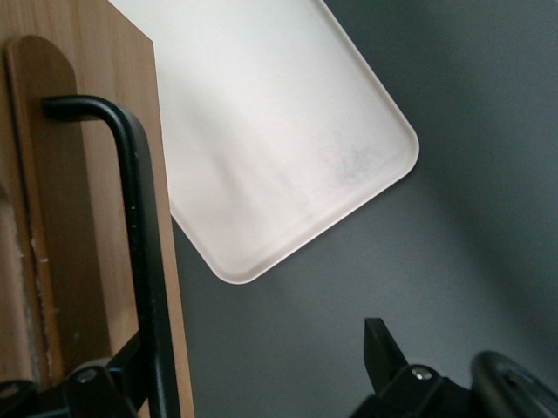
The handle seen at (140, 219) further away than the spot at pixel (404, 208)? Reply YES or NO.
NO.
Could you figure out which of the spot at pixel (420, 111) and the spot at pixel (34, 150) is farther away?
The spot at pixel (420, 111).
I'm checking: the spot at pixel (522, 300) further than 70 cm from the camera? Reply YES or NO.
NO.
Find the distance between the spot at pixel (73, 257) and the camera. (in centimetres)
About 12.9 cm.
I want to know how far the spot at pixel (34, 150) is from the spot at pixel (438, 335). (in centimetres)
About 40.7 cm.
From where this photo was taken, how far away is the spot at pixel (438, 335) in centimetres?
About 37.9 cm.
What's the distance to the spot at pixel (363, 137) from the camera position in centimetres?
About 36.2 cm.
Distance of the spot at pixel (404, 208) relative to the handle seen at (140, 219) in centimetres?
About 31.1 cm.
